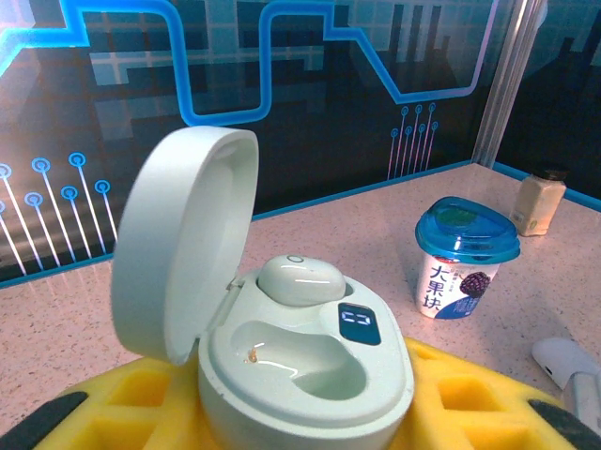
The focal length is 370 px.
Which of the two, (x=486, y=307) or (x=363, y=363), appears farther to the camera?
(x=486, y=307)

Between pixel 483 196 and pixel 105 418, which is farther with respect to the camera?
pixel 483 196

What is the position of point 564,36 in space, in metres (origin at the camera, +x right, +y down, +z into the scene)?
(0.486, -0.347, 0.665)

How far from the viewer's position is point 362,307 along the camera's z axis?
0.273ft

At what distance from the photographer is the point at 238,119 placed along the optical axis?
0.52 meters

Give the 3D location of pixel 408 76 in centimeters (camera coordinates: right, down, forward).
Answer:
(19.2, -26.2, 64.3)

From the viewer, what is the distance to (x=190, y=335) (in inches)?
2.58

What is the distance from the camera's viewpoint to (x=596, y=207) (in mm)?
674

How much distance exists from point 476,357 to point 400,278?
12.7 centimetres

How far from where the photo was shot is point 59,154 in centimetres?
41.9

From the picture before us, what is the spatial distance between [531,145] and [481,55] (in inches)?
8.60

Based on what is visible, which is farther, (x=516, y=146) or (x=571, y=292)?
(x=516, y=146)

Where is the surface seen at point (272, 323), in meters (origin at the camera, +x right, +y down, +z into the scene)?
(-0.005, 0.020, 0.073)

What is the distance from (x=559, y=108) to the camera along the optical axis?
703 mm

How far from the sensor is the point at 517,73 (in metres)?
0.74

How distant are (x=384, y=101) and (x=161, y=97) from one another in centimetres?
37.6

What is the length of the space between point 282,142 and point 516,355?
0.41 metres

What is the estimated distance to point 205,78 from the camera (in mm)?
466

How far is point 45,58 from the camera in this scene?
37.5cm

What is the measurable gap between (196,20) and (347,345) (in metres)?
0.47

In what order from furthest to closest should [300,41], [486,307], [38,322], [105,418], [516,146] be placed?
[516,146] → [300,41] → [486,307] → [38,322] → [105,418]

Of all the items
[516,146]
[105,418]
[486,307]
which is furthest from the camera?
[516,146]

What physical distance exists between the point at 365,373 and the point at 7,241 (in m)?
0.52
